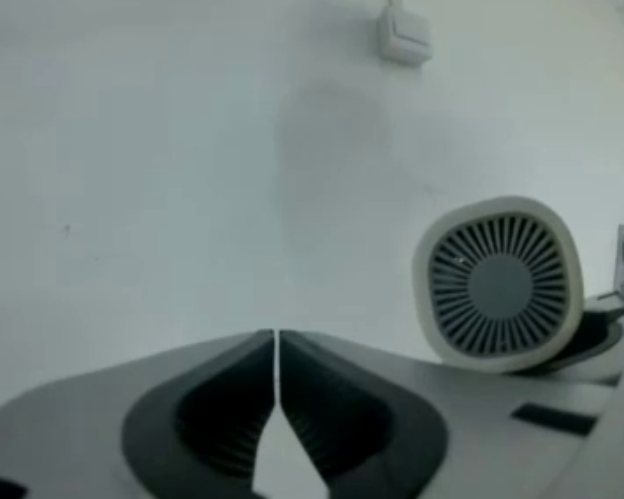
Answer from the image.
Tell me the distance from the camera to the spot at pixel <500, 137>. Measure in centimeters. Just the number.
=> 46.1
camera to the spot at pixel <76, 37> distance pls
Measure in centimeters. Just the number.
=> 23.6
please estimate depth for the spot at pixel <259, 143>
Measure in centimeters. Just the number.
=> 34.4
